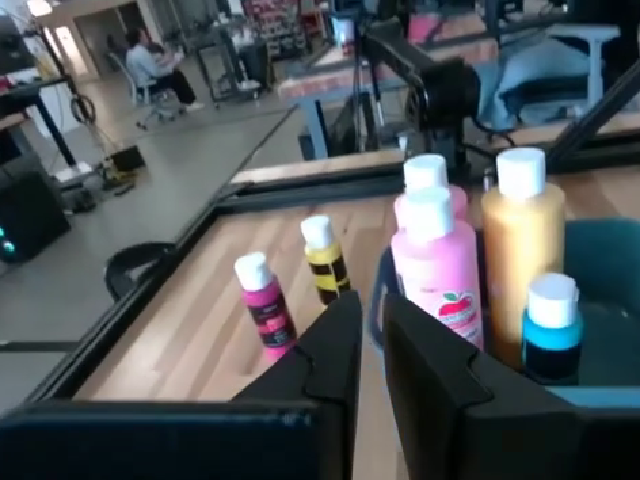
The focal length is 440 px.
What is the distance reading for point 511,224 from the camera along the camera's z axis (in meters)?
0.26

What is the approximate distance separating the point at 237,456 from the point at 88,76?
5.50 metres

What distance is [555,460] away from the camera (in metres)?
0.04

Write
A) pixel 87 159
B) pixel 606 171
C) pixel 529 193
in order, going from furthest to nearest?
pixel 87 159
pixel 606 171
pixel 529 193

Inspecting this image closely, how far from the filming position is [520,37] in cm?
183.2

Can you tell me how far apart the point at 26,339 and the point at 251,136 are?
2.74 meters

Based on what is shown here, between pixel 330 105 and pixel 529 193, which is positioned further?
pixel 330 105

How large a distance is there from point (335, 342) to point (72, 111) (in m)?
4.86

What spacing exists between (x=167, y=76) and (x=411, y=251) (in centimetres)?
545.6

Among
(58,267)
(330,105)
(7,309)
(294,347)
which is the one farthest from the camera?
(58,267)

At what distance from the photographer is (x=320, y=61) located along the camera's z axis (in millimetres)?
1876

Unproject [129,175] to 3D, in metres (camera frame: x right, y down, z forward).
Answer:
(-1.792, -0.607, 4.172)

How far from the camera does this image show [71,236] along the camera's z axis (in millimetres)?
3195

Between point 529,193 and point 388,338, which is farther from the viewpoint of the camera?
point 529,193

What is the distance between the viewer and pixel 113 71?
489.3 cm

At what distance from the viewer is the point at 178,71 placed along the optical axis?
511.8 centimetres

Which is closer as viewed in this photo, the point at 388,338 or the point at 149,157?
the point at 388,338

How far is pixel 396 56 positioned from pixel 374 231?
26.8cm

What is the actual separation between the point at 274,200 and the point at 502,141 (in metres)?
0.36

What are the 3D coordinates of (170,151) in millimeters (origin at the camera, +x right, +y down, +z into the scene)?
(-1529, -908, 4525)

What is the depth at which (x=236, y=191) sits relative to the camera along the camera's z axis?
740 mm

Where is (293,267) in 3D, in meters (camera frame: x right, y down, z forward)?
(-0.032, 0.034, 0.532)

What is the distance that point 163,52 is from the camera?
16.113 feet
